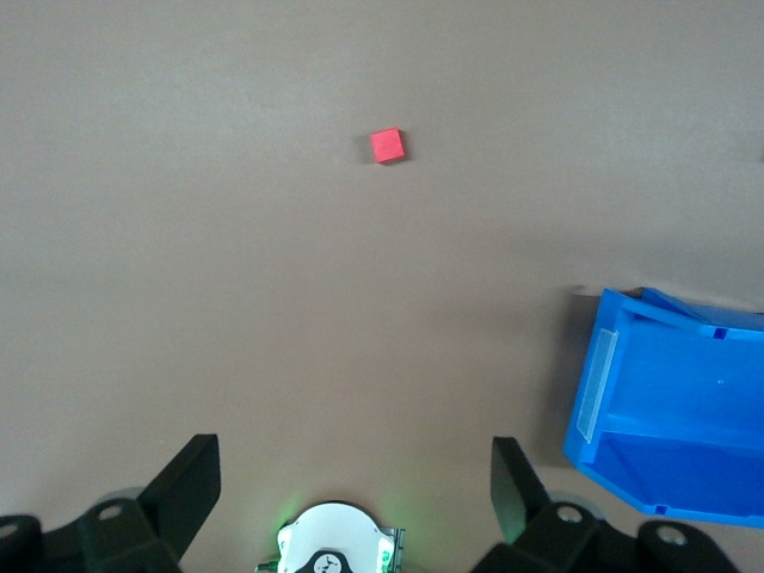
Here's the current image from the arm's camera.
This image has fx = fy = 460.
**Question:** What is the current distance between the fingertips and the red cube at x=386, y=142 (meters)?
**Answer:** 0.430 m

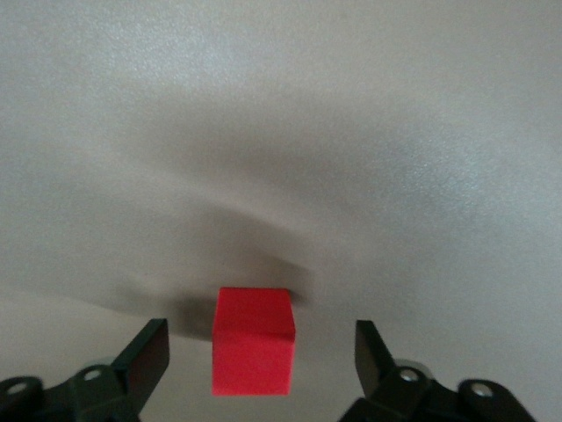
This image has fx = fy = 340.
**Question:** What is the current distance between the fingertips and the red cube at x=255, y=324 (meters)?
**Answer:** 0.027 m

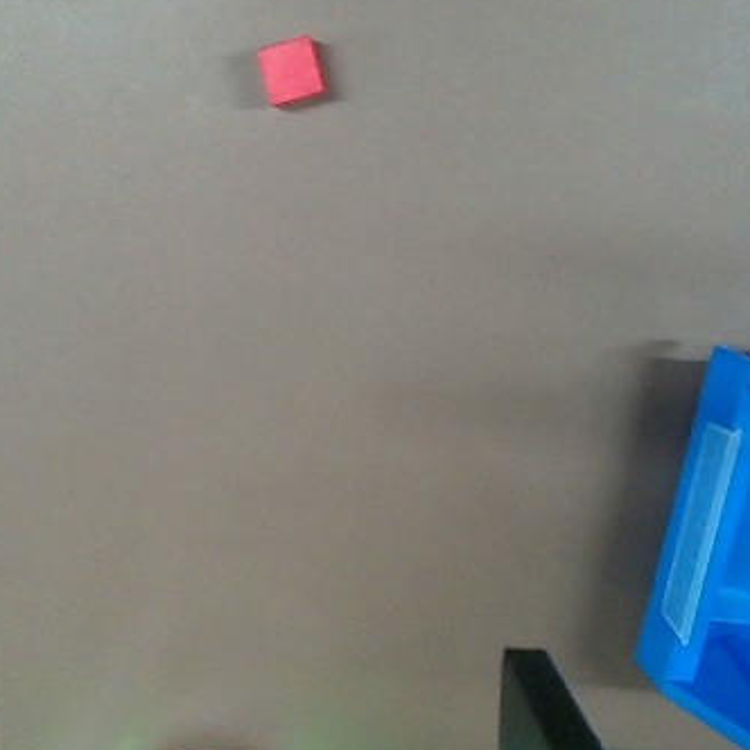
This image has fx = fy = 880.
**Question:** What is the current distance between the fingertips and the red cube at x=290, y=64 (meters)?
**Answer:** 0.421 m

